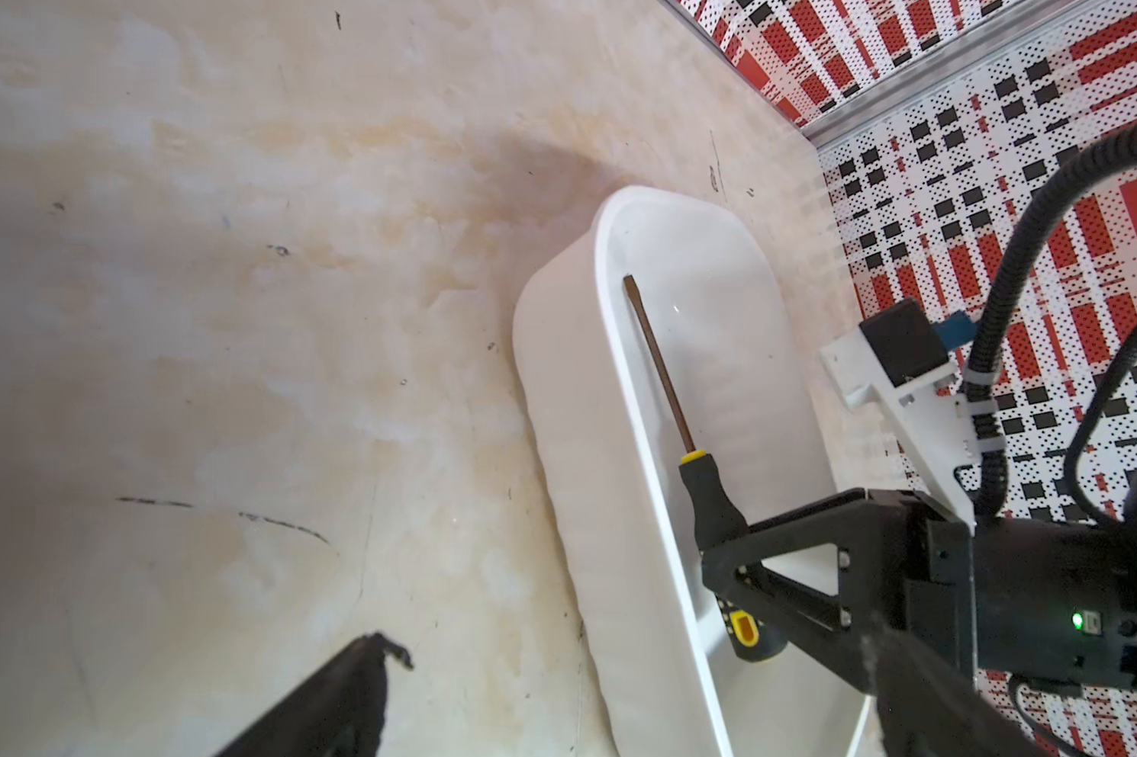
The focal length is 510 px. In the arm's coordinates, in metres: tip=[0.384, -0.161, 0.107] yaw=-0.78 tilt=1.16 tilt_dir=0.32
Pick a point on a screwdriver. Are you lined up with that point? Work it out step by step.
Screwdriver: pixel (710, 502)
Spot straight below the gripper: (388, 670)
Gap right in the image ~ 0.128 m
Gap up in the image ~ 0.065 m
Image right, in the arm's axes = (cos(yaw), sin(yaw)) = (cos(-0.78), sin(-0.78)) = (0.711, -0.703)
Image up, in the arm's axes = (-sin(yaw), cos(yaw)) = (0.703, 0.711)
Move = gap right * image right + gap up * image up = 0.128 * (0.711, -0.703) + 0.065 * (0.703, 0.711) = (0.137, -0.044) m
Target = tip + move = (0.384, -0.161) + (0.137, -0.044) = (0.521, -0.205) m
Distance to move = sqrt(0.137**2 + (-0.044)**2) = 0.144 m
Lined up (within 0.02 m)? 0.144 >= 0.02, so no
